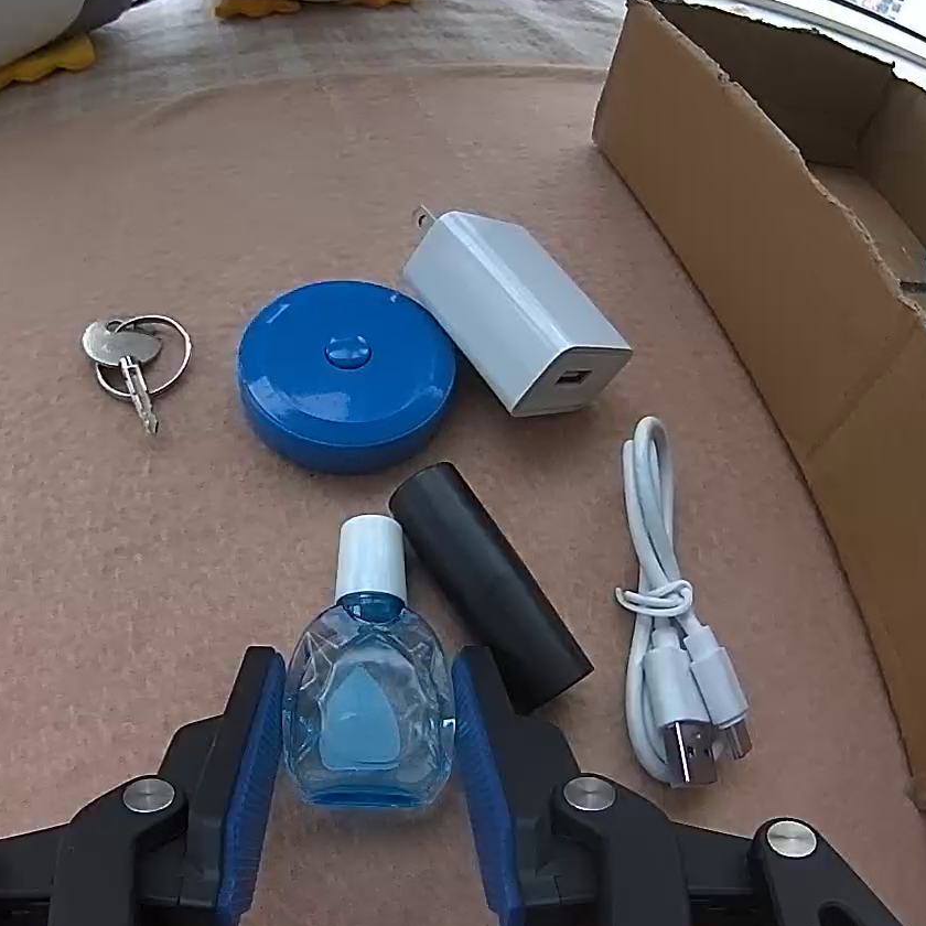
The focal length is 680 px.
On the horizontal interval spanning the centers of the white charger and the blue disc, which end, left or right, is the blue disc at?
left
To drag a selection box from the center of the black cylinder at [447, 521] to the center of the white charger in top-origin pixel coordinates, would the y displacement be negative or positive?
negative
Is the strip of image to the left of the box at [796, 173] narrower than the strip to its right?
no
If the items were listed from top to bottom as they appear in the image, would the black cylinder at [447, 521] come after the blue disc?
yes
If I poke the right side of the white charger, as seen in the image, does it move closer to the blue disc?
yes
